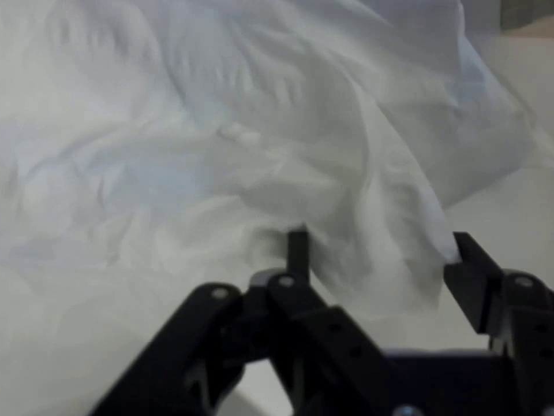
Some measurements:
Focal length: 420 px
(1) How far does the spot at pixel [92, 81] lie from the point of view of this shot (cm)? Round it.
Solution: 15 centimeters
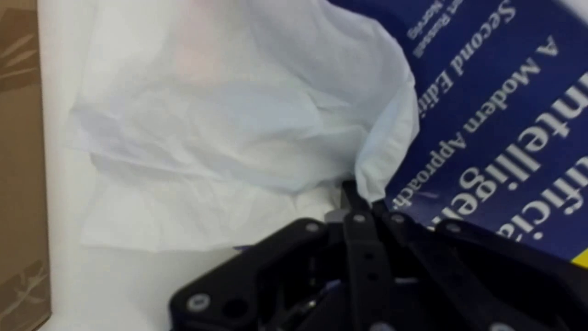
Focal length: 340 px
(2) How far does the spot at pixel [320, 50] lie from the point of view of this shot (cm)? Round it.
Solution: 15 centimeters
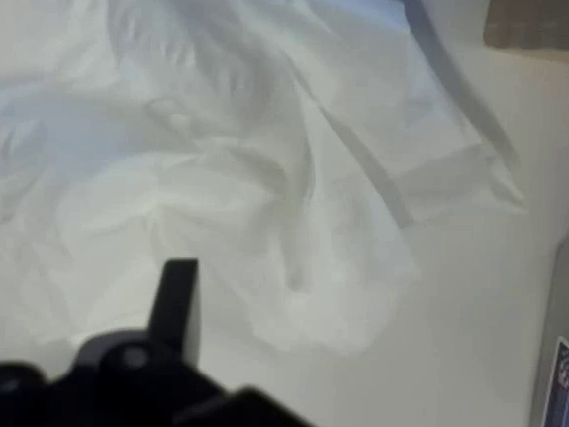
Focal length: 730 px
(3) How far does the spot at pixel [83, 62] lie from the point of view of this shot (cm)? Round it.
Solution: 23 centimeters
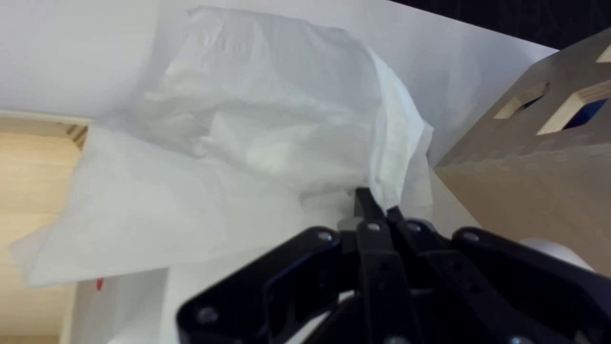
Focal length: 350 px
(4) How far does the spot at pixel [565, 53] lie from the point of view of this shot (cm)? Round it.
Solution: 27 centimeters
